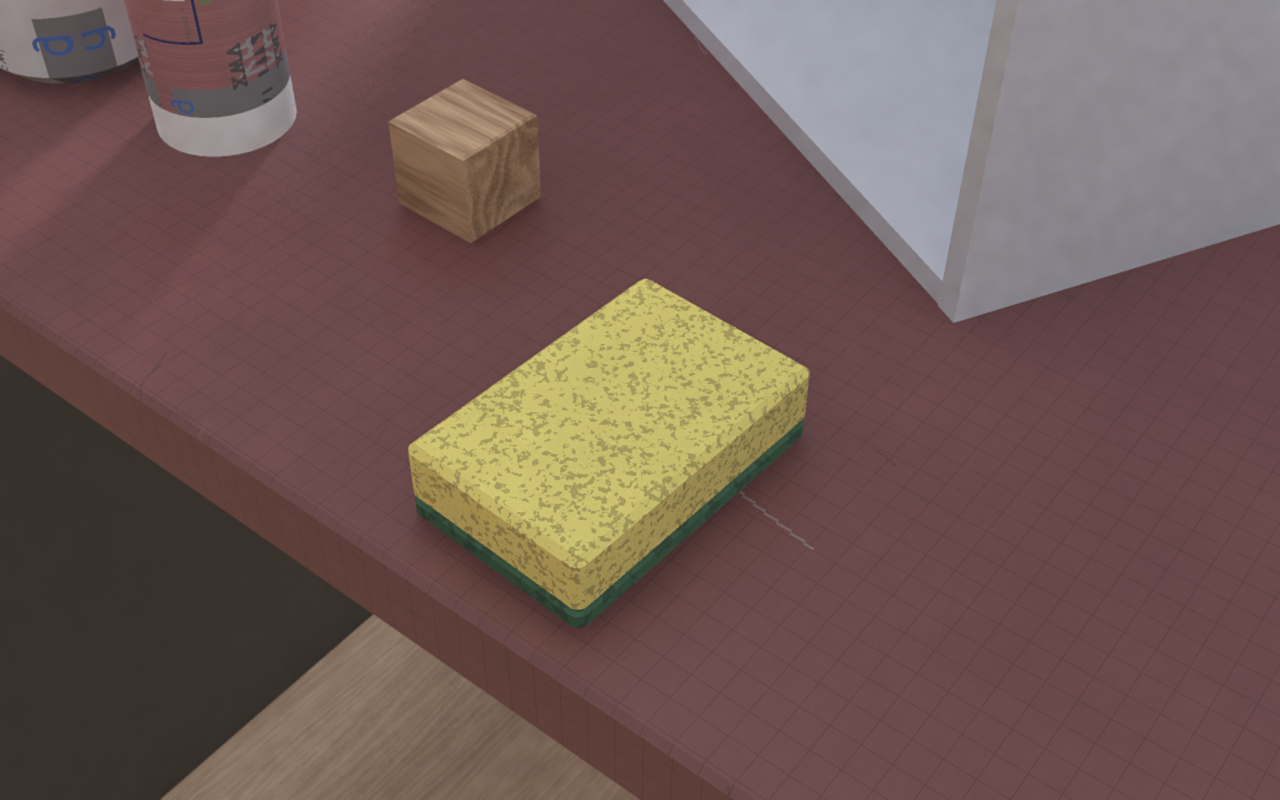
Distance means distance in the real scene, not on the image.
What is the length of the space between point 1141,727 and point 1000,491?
0.07 m

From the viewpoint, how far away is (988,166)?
39.5 centimetres

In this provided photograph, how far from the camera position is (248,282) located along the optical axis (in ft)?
1.45

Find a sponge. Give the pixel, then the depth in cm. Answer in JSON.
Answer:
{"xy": [608, 448], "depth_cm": 35.9}

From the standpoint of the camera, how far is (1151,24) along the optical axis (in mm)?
385

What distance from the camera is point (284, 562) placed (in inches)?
53.84

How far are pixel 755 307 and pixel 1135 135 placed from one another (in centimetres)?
11.6

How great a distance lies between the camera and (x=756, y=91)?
0.51m

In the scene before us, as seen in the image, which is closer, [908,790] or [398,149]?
[908,790]

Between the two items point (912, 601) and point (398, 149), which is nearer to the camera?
point (912, 601)

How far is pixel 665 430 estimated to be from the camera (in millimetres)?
364

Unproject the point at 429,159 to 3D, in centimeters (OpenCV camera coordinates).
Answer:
(-6.3, -7.2, 44.7)

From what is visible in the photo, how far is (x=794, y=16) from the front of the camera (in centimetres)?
54.3

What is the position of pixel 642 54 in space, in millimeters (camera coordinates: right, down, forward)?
(1, -126, 539)

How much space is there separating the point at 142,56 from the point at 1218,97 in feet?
1.07

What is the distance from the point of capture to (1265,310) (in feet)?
1.44

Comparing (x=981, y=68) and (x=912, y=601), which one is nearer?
(x=912, y=601)

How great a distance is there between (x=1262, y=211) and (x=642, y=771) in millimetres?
268
